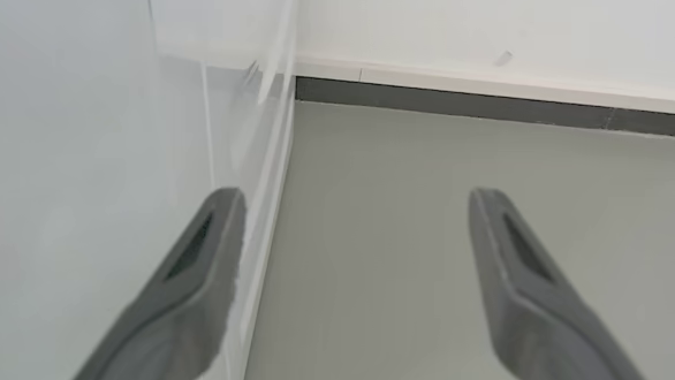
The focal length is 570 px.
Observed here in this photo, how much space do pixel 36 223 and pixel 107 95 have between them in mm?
85

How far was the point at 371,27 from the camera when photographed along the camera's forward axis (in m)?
0.833

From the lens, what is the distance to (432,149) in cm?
84.0

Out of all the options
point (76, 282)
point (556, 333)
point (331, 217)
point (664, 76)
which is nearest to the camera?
point (556, 333)

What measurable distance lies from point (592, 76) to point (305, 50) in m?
0.437

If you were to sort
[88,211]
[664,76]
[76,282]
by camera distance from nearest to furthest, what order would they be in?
[88,211]
[76,282]
[664,76]

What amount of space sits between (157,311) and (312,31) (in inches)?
31.81

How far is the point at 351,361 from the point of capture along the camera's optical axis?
572 millimetres

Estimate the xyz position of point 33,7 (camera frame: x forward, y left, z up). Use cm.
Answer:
(18.2, 9.8, 5.9)

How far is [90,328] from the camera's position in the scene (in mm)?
306

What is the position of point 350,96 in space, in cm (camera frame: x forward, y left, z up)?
(90.3, -2.0, 15.1)

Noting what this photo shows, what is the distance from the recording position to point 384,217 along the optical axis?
0.728 m

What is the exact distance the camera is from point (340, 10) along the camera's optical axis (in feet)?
2.696

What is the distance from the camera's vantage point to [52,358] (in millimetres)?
330

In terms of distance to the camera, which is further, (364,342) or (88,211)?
(364,342)

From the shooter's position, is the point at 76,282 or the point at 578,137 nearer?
the point at 76,282

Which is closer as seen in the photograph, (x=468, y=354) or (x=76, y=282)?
(x=76, y=282)

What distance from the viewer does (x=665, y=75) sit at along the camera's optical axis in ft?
2.734

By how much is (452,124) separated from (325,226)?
30.4 cm

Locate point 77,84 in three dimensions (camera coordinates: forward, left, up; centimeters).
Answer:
(20.1, 9.2, 3.8)

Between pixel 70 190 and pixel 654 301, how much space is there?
0.650 meters

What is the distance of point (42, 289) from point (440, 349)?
16.26 inches

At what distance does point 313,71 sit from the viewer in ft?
2.856
